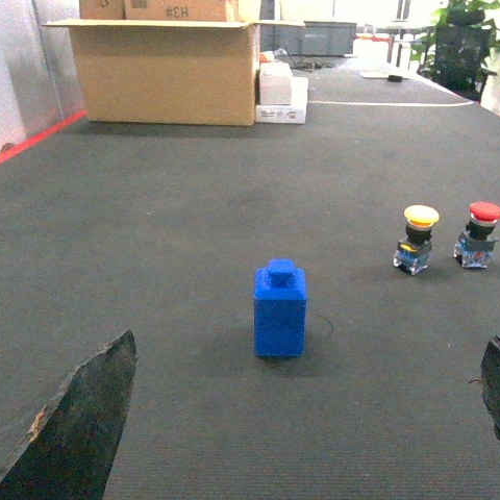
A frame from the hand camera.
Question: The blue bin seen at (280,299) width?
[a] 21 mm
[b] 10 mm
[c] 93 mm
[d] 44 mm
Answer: [d]

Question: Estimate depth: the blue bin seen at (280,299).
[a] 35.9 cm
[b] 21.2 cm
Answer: [a]

